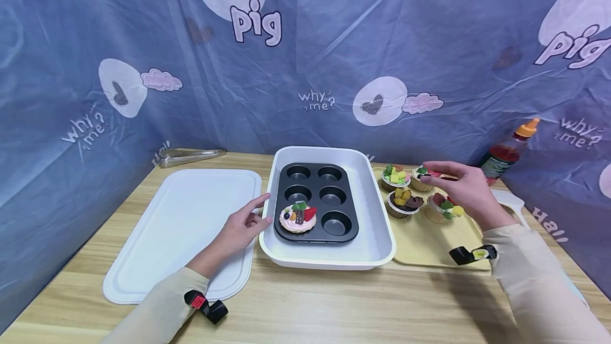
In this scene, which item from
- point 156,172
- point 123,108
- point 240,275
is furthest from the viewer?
point 156,172

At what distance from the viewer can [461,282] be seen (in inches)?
16.57

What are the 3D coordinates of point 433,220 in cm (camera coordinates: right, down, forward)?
(30.8, 12.3, 51.5)

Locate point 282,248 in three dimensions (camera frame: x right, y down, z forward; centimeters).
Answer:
(-3.6, 16.7, 43.5)

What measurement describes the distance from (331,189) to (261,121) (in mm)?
272

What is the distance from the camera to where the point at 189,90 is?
0.53 meters

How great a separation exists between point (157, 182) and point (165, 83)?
272mm

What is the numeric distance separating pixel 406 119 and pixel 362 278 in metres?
0.42

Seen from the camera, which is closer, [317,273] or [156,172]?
[317,273]

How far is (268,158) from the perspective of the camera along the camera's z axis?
67.4 centimetres

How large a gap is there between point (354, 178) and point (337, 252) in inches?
9.65

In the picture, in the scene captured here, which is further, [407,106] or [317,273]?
[407,106]

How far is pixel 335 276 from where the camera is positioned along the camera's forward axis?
1.377ft

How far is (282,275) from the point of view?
415 millimetres

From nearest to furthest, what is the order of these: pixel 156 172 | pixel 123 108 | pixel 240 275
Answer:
pixel 240 275 → pixel 123 108 → pixel 156 172

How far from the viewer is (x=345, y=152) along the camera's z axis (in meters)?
0.61

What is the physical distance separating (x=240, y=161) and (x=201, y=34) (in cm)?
34.4

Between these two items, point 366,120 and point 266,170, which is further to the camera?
point 266,170

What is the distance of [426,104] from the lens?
1.724 feet

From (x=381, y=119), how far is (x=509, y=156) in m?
0.33

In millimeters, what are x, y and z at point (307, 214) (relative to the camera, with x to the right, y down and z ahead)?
(13, 94, 444)

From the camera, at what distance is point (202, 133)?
634mm

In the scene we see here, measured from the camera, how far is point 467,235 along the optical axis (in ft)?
1.59
